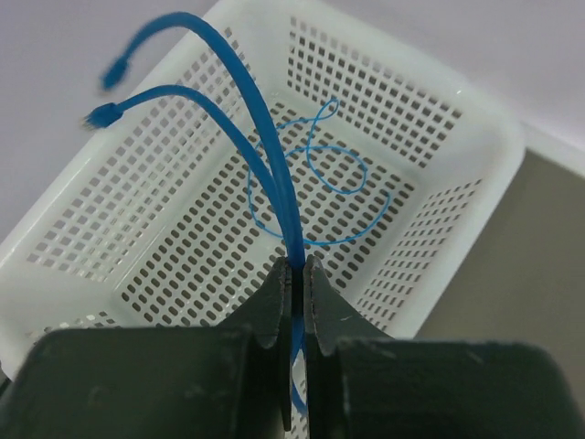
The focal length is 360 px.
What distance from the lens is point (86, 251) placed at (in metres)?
0.303

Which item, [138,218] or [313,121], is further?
[313,121]

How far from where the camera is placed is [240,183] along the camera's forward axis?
0.359 metres

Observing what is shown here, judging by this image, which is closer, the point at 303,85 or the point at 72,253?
the point at 72,253

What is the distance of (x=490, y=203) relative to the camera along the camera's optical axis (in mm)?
236

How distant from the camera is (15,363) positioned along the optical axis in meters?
0.236

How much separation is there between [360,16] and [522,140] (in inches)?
8.86

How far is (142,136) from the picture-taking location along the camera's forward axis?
0.958 ft

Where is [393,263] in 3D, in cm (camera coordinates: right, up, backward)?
(8.1, -3.7, -30.1)

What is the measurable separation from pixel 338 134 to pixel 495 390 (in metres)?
0.349

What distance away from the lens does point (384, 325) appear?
0.783 feet

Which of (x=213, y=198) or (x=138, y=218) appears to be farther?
(x=213, y=198)

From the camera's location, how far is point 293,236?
127mm

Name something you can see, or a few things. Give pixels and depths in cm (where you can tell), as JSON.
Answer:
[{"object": "blue cable", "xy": [288, 230]}, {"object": "white basket", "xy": [457, 101], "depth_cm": 26.3}]

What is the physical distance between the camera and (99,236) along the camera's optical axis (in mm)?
307

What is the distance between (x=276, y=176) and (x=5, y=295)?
254 mm

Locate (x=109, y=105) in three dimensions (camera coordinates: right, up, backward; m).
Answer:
(-0.145, 0.088, -0.272)

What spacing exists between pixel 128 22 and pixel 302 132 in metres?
0.178
